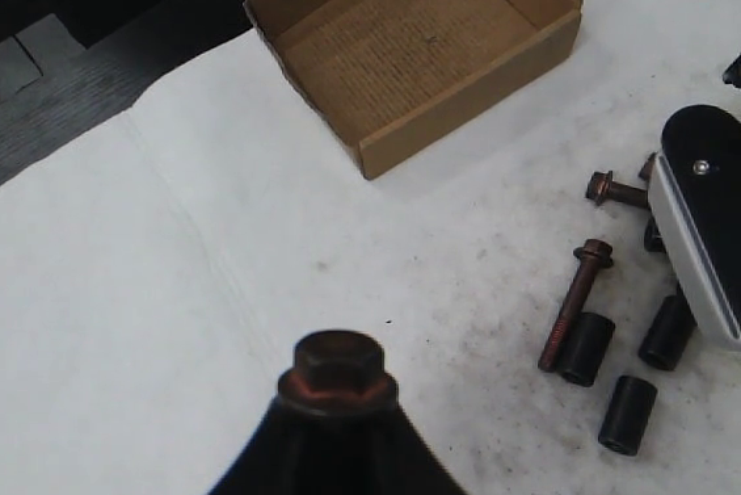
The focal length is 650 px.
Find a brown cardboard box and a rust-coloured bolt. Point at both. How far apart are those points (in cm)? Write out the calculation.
Brown cardboard box: pixel (398, 55), depth: about 43.2 cm
Rust-coloured bolt: pixel (593, 256), depth: about 33.8 cm
Offset in the image plane: about 16.1 cm
Depth offset = 43.2 - 33.8 = 9.4 cm
Straight-line distance = sqrt(offset in the image plane^2 + depth offset^2) = sqrt(16.1^2 + 9.4^2) = 18.6 cm
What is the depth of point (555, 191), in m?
0.373
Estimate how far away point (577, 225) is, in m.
0.361
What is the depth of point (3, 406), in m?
0.393
